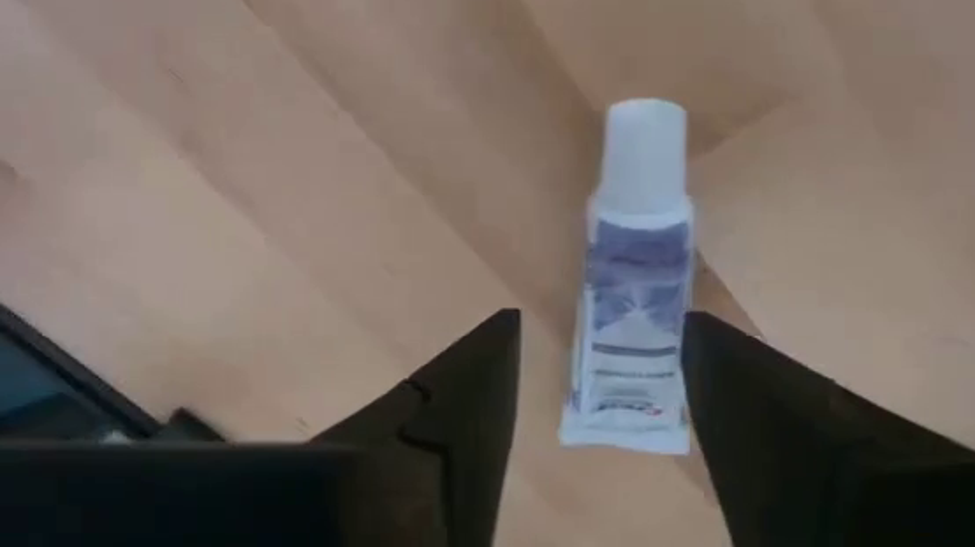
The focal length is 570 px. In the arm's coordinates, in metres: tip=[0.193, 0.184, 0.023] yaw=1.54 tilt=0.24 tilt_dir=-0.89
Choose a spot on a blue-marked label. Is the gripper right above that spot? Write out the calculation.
Blue-marked label: pixel (632, 315)
Going straight down, the gripper lands at: (623, 268)
Error right in the picture ≈ 0.003 m
Error up in the picture ≈ -0.013 m
Picture right, in the arm's axes = (cos(yaw), sin(yaw)) = (cos(1.54), sin(1.54)) = (0.031, 1.000)
Picture up, in the arm's axes = (-sin(yaw), cos(yaw)) = (-1.000, 0.031)
Move = error right * picture right + error up * picture up = 0.003 * (0.031, 1.000) + (-0.013) * (-1.000, 0.031) = (0.013, 0.003) m
New position = tip + move = (0.193, 0.184) + (0.013, 0.003) = (0.206, 0.187) m
Length of the move = sqrt(0.013^2 + 0.003^2) = 0.013 m
Lined up (within 0.02 m)? 0.013 < 0.02, so yes
